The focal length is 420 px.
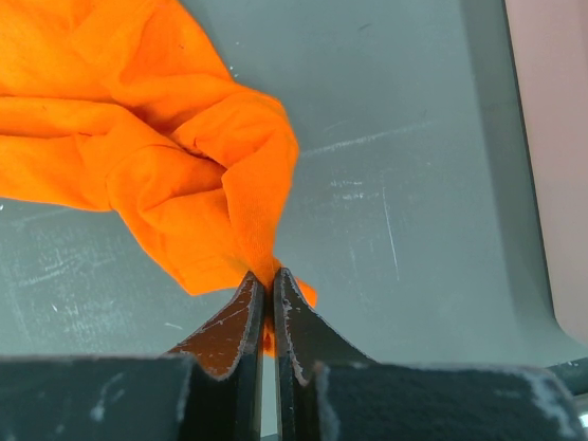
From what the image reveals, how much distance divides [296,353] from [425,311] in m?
0.22

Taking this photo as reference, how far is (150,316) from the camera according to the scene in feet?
0.88

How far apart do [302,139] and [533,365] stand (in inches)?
8.70

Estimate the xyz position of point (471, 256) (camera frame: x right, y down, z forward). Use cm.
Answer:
(11.7, 2.4, 27.6)

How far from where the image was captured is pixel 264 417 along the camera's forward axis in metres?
0.09

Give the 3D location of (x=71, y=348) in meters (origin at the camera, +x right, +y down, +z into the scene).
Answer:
(-0.148, 0.085, 0.269)

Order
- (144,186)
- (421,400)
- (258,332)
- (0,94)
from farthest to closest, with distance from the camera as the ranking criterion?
1. (0,94)
2. (144,186)
3. (258,332)
4. (421,400)

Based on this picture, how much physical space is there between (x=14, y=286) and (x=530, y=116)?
1.123ft

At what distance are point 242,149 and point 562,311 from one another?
0.23 m

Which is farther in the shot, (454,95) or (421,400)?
(454,95)

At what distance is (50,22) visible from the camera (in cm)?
23.5

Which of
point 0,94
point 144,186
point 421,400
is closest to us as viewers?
point 421,400

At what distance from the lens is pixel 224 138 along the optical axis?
22.3cm

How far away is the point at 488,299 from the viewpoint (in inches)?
11.03

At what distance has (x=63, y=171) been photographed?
0.23m

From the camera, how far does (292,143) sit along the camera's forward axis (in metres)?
0.23

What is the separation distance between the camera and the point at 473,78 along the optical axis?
261mm

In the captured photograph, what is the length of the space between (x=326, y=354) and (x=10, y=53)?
26.3 centimetres

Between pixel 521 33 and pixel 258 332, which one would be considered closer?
pixel 258 332

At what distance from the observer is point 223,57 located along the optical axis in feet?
0.82

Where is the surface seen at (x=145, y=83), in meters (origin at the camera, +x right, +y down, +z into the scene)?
(-0.082, -0.076, 0.224)

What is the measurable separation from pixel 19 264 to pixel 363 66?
253 millimetres

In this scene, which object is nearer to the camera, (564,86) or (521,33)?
(564,86)
